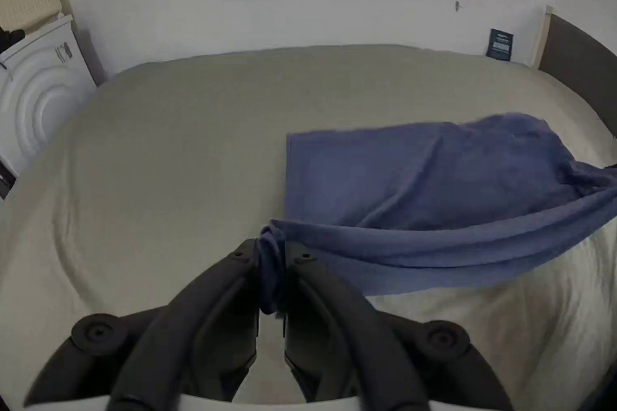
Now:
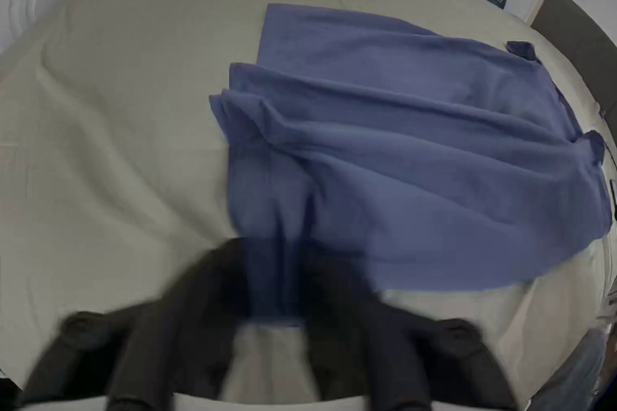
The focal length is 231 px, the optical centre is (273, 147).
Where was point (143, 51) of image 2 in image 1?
[144, 273]
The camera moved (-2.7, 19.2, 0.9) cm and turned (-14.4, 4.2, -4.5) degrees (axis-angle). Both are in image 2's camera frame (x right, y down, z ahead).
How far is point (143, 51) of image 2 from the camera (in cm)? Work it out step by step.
Match in image 1: (144, 273)
Lens distortion: too large to triangulate
Estimated depth ≈ 23.0 cm
